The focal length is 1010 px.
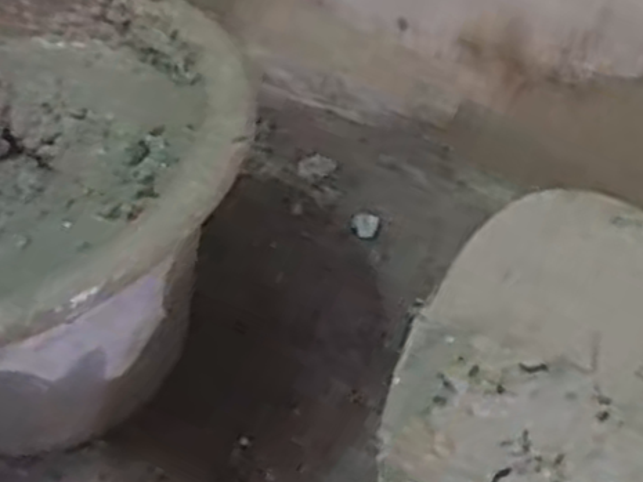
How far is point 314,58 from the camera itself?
0.65 metres

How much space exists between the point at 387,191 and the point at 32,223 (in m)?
0.24

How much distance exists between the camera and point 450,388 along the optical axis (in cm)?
32.0

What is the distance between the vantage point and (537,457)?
31.3 cm

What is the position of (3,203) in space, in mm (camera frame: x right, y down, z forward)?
(-156, -18, 483)

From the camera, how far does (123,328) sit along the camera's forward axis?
0.45 metres

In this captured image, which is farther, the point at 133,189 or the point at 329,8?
the point at 329,8

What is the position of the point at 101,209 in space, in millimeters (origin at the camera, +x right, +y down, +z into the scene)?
(-105, -15, 472)

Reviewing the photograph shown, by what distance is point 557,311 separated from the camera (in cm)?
34.4

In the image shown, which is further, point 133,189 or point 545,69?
point 545,69

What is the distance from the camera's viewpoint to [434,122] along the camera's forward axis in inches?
24.42

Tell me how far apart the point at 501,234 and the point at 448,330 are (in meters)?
0.04

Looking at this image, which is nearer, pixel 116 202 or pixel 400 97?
pixel 116 202

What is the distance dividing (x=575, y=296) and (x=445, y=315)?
44 mm

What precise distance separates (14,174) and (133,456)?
157mm

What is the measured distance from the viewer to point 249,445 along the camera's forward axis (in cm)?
51.9

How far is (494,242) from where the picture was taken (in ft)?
1.15

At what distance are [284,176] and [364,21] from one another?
115 mm

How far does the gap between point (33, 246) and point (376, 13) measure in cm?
26.6

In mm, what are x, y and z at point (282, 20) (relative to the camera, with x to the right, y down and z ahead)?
(-25, -142, 643)

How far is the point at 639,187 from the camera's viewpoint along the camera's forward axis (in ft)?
1.92
